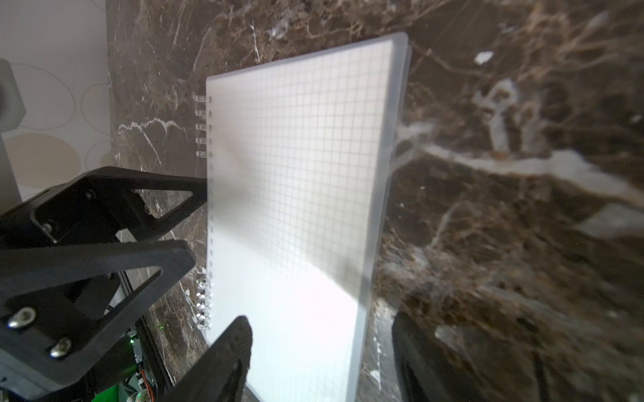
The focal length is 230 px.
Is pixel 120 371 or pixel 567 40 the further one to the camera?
pixel 120 371

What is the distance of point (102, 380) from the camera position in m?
0.348

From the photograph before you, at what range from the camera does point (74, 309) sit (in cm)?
11.1

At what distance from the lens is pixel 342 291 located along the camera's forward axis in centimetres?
11.4

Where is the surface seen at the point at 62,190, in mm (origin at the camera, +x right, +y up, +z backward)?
(-164, 5, -143)

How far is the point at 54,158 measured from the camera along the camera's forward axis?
45.5 centimetres

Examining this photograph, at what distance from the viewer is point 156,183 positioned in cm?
17.4

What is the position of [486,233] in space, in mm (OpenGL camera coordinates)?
(56, -11, -75)

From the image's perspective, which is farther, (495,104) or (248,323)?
(248,323)

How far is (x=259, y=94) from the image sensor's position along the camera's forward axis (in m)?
0.144

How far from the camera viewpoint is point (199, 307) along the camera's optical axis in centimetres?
23.4

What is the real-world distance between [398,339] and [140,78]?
399mm

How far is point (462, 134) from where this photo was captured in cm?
7.8

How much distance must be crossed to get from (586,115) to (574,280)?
0.042 metres

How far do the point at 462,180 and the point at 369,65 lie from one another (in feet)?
0.189

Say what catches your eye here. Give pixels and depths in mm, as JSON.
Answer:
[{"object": "small notebook", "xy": [299, 167], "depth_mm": 126}]

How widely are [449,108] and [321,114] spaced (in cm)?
5.7
